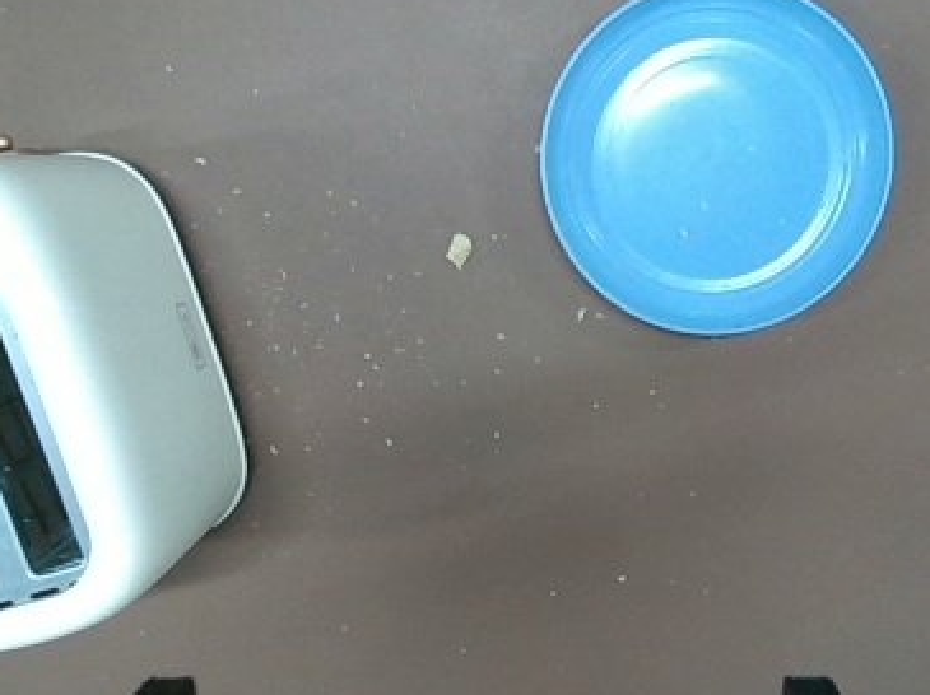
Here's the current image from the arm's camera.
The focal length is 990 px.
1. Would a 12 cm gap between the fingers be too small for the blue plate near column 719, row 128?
Yep
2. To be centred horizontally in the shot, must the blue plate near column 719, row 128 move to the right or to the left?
Left
